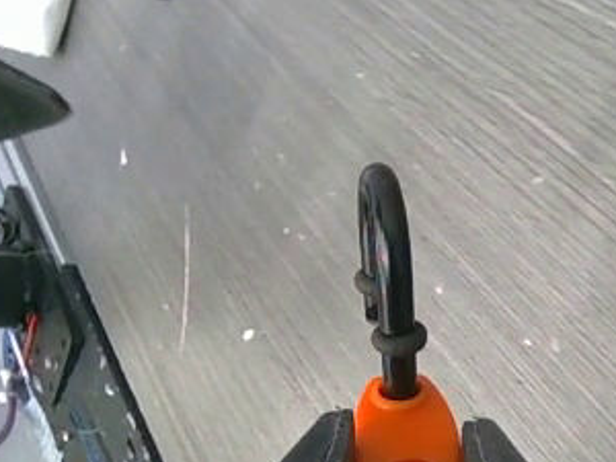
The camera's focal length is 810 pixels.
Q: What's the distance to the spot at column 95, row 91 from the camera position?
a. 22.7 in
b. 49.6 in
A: a
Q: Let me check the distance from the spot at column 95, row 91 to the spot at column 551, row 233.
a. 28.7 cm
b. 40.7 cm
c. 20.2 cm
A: b
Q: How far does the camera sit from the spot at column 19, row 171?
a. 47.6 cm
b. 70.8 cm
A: b
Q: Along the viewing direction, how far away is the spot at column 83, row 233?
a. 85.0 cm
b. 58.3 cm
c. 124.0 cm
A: b
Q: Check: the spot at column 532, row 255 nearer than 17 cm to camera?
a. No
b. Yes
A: a
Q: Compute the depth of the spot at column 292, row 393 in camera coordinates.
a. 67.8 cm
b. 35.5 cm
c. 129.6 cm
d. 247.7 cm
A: b
